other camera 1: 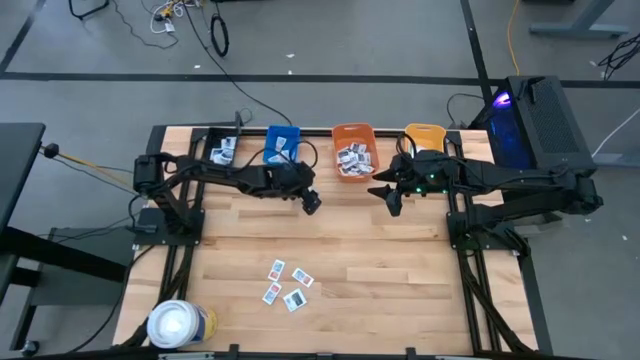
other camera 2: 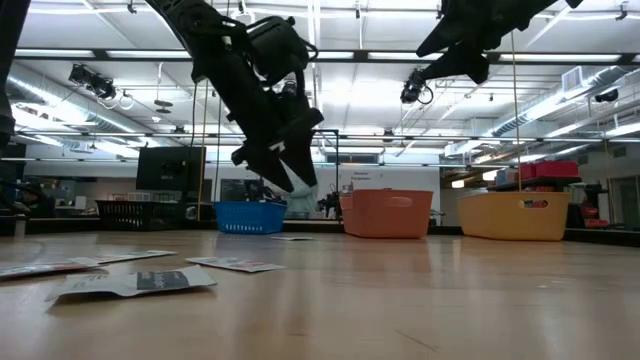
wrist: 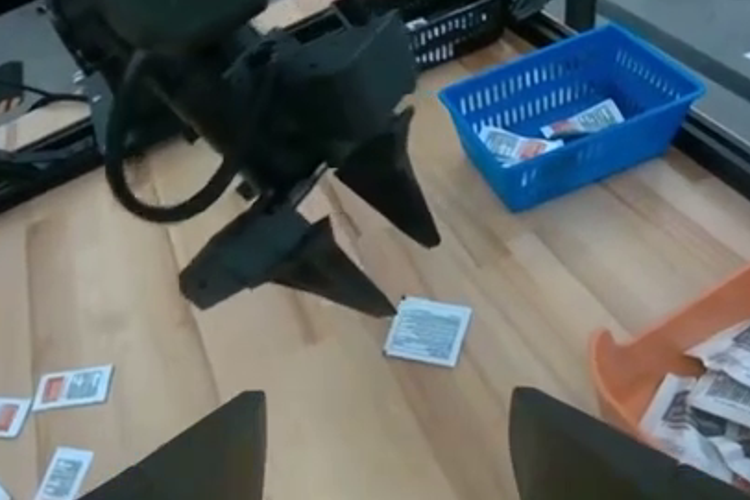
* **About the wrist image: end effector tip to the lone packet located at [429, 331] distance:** 30.0 cm
